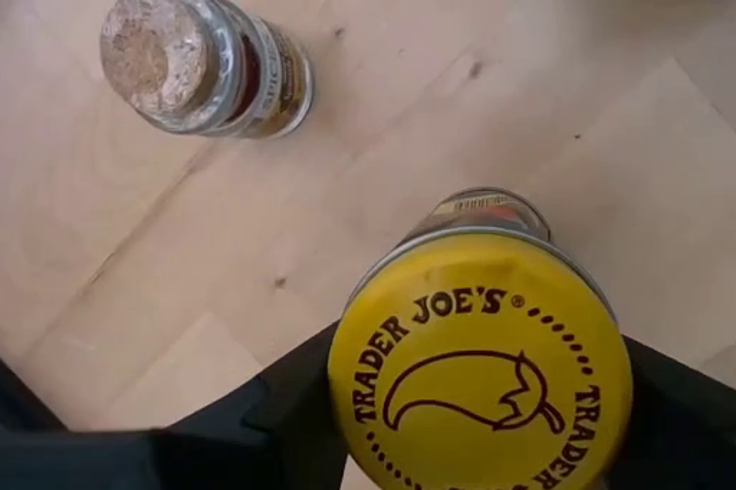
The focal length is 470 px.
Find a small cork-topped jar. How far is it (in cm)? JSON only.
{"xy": [207, 65], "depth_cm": 11.9}
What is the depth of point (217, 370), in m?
0.209
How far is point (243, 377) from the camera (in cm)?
20.7
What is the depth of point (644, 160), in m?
0.155
